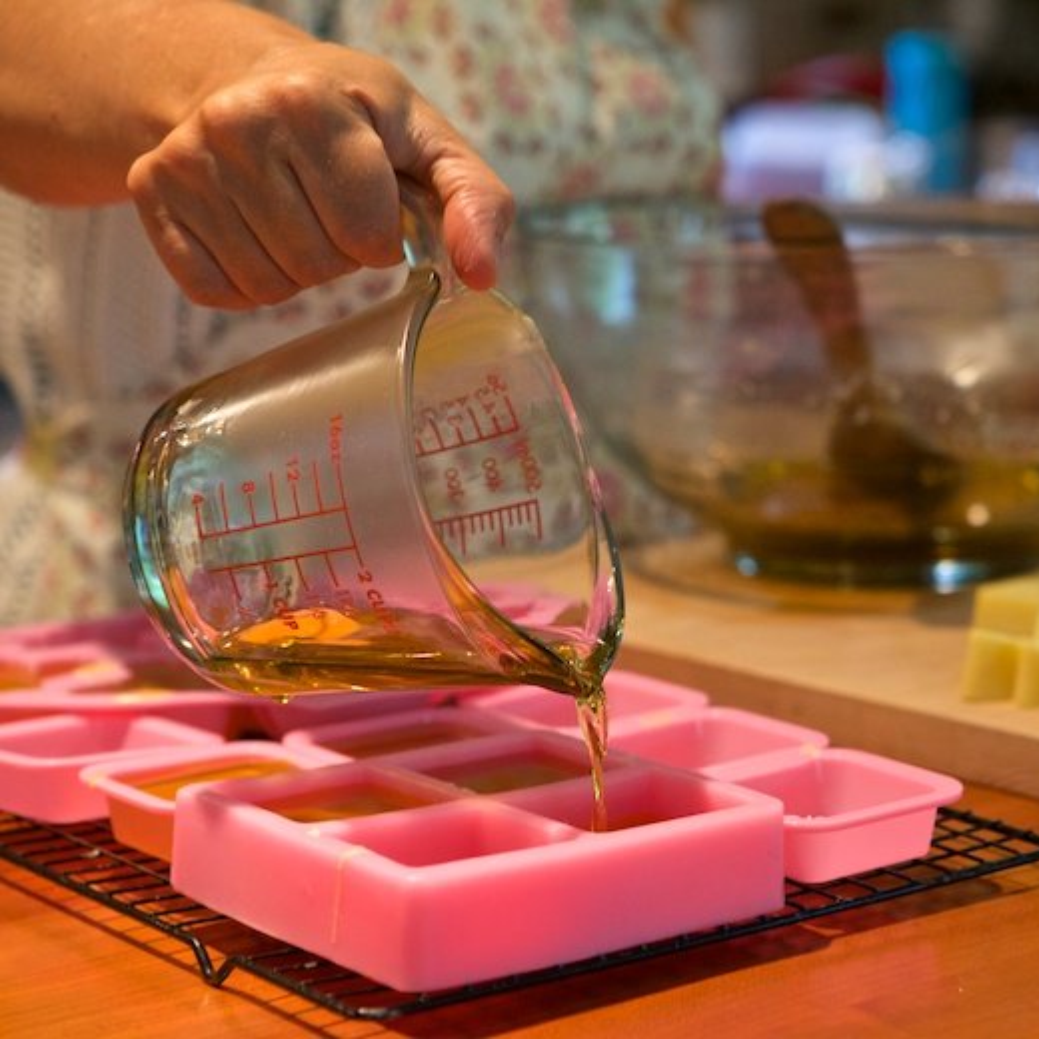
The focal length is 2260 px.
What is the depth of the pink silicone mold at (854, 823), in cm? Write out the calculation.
Edge pixels: (716, 776), (961, 793)
Actual span across the line of sight ≈ 10.2 cm
Apparent span = √((961 - 716)² + (793 - 776)²) = 246 px
Depth = focal length · actual span / apparent span = 2260 · 10.2 / 246 = 93.7 cm
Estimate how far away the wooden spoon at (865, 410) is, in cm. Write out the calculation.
Edge pixels: (765, 203), (924, 516)
Actual span across the line of sight ≈ 22.0 cm
Apparent span = √((924 - 765)² + (516 - 203)²) = 351 px
Depth = focal length · actual span / apparent span = 2260 · 22.0 / 351 = 141.7 cm
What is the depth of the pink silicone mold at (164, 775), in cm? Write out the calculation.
Edge pixels: (106, 806), (344, 760)
Actual span across the line of sight ≈ 10.5 cm
Apparent span = √((344 - 106)² + (806 - 760)²) = 242 px
Depth = focal length · actual span / apparent span = 2260 · 10.5 / 242 = 98.1 cm
